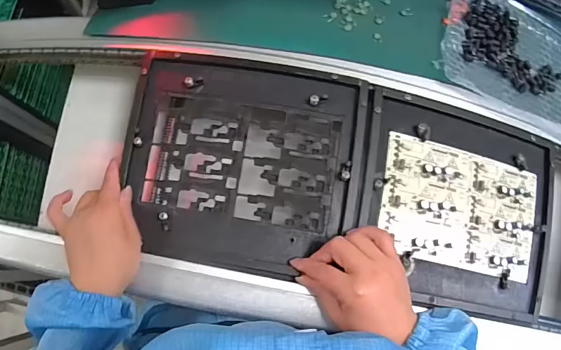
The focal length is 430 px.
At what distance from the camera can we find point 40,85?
81.6 cm

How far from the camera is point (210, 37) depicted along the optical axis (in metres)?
0.510

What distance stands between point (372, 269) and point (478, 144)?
0.230 m

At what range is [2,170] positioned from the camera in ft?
2.545

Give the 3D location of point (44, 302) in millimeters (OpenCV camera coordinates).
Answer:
(-227, 119, 361)

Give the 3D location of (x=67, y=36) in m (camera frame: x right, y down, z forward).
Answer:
(-0.264, -0.194, 0.499)

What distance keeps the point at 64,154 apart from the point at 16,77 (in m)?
0.279

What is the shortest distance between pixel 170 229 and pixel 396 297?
24.9cm

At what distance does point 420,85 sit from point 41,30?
0.492m

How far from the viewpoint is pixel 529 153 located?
0.500m

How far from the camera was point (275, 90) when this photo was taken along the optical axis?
487 millimetres

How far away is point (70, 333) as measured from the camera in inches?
14.42

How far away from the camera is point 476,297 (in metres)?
0.457

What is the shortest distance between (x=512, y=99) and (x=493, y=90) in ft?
0.100

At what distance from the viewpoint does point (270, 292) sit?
44.3 cm

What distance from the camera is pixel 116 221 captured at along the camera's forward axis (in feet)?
1.351

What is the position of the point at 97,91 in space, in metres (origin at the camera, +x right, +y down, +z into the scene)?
(-0.260, -0.131, 0.589)

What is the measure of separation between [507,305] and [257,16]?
0.460 m
